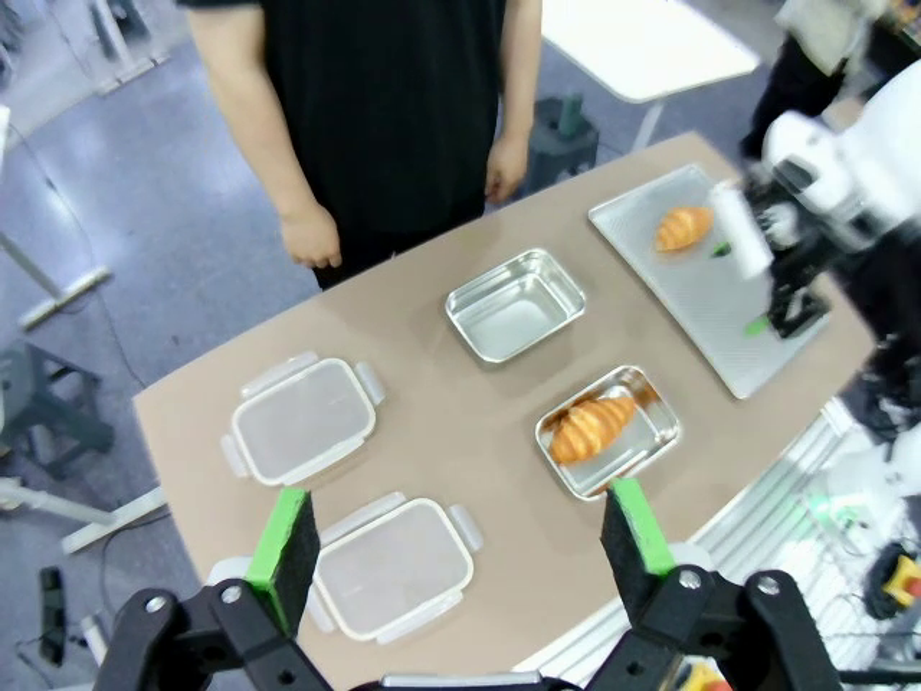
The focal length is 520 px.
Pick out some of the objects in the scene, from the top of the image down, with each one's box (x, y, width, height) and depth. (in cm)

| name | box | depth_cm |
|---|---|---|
| white table | [543, 0, 217, 151] | 112.6 |
| gray plastic stool | [521, 98, 79, 98] | 158.9 |
| white table | [0, 104, 111, 226] | 166.7 |
| silver metal tray | [589, 166, 240, 233] | 81.7 |
| croissant | [655, 207, 59, 45] | 81.9 |
| silver metal tray | [446, 249, 140, 115] | 79.6 |
| gray plastic stool | [0, 341, 114, 138] | 118.4 |
| clear plastic container lid | [232, 358, 144, 127] | 68.8 |
| silver metal tray | [535, 366, 147, 135] | 70.8 |
| croissant | [550, 397, 86, 68] | 66.4 |
| clear plastic container lid | [314, 498, 159, 144] | 61.8 |

